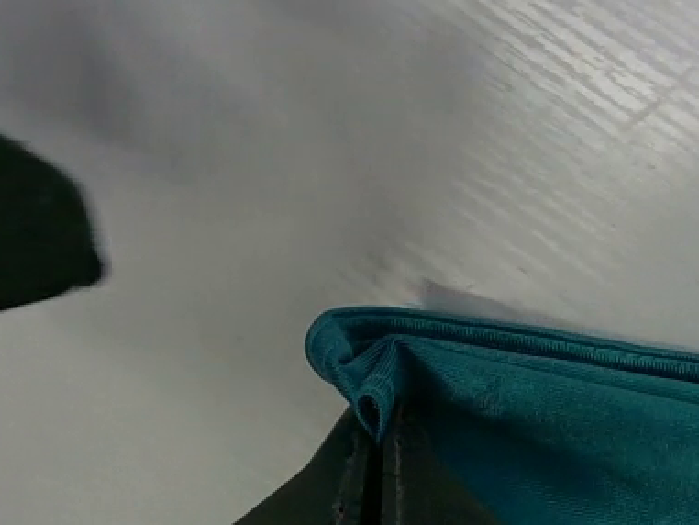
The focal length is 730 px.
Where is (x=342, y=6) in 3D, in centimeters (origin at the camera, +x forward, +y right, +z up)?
(16.0, -0.1, 5.4)

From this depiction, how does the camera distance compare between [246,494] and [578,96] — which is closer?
[578,96]

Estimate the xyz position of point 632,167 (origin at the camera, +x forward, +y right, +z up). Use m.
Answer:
(0.134, 0.053, 0.018)

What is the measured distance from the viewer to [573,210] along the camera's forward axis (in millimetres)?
140

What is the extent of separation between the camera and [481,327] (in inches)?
5.87

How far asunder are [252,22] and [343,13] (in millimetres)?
24

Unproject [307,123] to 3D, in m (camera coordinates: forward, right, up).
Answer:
(0.167, -0.009, 0.031)

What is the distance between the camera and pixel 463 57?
0.15 meters

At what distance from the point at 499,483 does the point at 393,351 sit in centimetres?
3.7

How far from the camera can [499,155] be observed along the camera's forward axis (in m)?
0.15

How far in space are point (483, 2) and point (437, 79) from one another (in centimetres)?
1.7

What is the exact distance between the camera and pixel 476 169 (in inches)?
5.87

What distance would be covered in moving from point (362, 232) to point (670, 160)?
0.07 m

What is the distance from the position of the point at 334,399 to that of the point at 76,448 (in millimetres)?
90

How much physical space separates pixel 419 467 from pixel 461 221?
63mm

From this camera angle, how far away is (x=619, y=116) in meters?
0.14

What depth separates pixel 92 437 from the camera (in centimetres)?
21.0

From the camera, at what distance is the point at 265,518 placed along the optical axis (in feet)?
0.28

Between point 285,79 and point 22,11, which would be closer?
point 285,79

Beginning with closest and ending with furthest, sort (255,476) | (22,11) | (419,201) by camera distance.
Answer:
1. (419,201)
2. (255,476)
3. (22,11)

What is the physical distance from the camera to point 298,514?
0.284 ft

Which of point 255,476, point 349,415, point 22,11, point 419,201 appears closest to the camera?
point 349,415

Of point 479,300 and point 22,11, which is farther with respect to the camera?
point 22,11
